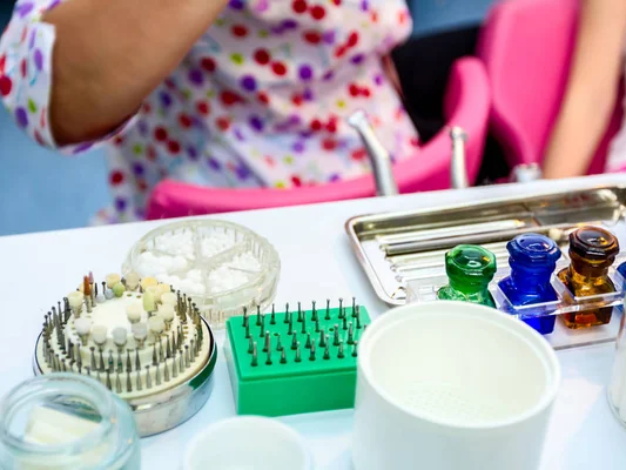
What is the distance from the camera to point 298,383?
460 mm

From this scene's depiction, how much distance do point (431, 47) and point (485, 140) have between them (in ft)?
0.53

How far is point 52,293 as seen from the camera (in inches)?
22.2

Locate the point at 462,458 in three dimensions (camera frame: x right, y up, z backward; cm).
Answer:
(7, -10, -37)

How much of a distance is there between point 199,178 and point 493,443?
60 cm

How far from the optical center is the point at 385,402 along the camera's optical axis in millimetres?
379

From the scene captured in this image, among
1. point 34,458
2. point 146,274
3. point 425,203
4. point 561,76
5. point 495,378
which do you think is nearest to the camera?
point 34,458

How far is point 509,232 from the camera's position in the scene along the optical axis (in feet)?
2.05

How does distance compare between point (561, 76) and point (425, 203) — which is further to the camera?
point (561, 76)

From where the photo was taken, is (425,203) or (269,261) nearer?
(269,261)

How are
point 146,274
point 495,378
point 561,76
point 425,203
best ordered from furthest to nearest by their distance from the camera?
point 561,76 > point 425,203 > point 146,274 > point 495,378

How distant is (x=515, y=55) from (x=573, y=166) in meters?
0.19

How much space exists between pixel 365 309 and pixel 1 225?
1.17m

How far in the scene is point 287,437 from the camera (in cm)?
42

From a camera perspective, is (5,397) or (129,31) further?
(129,31)

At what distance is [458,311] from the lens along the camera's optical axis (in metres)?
0.44

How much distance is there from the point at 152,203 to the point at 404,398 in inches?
15.3

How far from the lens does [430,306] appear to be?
0.44 meters

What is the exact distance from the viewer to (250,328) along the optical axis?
0.49 meters

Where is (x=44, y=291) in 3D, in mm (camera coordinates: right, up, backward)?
(-184, -39, -564)

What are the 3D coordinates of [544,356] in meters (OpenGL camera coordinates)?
(0.12, -0.06, -0.41)

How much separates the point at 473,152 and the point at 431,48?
0.86 ft

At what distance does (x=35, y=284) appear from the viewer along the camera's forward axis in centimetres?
57
